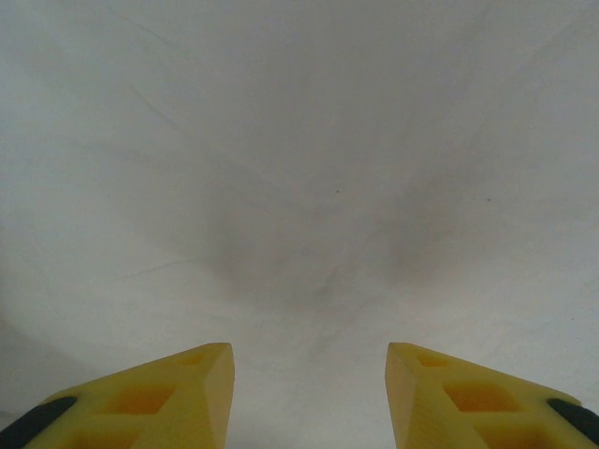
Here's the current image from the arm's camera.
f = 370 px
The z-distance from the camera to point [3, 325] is 14.1 cm.
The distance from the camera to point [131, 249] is 12.5 cm.
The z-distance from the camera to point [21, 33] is 10.4 cm.
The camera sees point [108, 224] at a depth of 12.3 cm.
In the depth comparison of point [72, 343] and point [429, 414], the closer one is point [429, 414].
